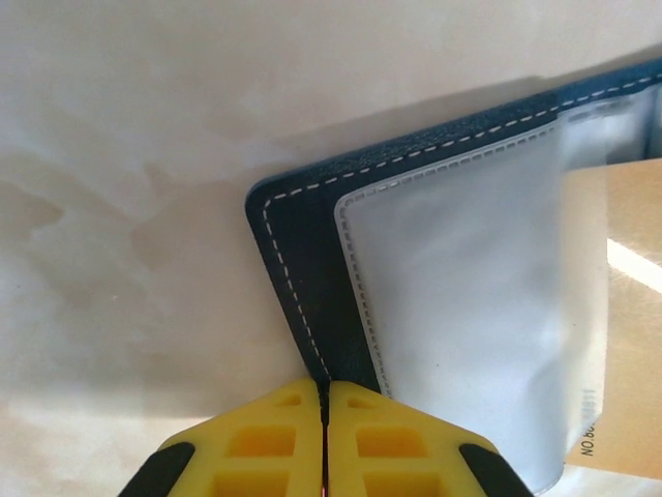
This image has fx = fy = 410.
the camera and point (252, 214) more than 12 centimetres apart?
no
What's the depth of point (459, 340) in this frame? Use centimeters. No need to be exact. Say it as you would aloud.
nine centimetres
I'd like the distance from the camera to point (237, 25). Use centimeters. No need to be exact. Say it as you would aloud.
six centimetres
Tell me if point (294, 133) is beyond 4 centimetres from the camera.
yes
